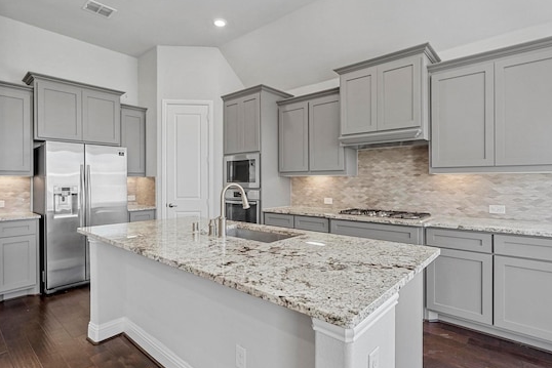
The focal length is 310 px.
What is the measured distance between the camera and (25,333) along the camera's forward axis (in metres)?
2.57

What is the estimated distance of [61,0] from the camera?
11.1 feet

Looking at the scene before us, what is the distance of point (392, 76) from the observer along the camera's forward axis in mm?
3024

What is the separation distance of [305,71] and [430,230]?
2585 millimetres

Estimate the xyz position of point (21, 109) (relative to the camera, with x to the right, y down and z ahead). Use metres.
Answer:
(-2.89, -0.85, 3.50)

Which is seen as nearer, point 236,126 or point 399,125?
point 399,125

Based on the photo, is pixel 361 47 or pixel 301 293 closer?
pixel 301 293

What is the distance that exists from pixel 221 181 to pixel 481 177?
3.19 meters

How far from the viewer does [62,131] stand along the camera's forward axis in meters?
3.72

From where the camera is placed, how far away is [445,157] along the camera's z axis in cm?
289

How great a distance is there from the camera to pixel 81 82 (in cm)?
416

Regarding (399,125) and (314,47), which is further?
(314,47)

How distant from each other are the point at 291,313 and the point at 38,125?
12.4 feet

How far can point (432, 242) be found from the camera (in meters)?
2.74

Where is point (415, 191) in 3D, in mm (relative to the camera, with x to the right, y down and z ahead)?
(1518, 77, 3372)

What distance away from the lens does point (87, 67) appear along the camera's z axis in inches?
173

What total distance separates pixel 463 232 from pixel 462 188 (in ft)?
2.19

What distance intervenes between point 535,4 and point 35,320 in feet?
17.0

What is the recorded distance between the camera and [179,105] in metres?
4.49

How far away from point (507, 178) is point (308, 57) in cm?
259

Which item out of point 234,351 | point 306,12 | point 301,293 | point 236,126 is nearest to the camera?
point 301,293

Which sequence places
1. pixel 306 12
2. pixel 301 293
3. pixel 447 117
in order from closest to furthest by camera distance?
pixel 301 293 < pixel 447 117 < pixel 306 12

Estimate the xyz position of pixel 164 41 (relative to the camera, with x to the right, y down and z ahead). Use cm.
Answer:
(-158, -202, 436)
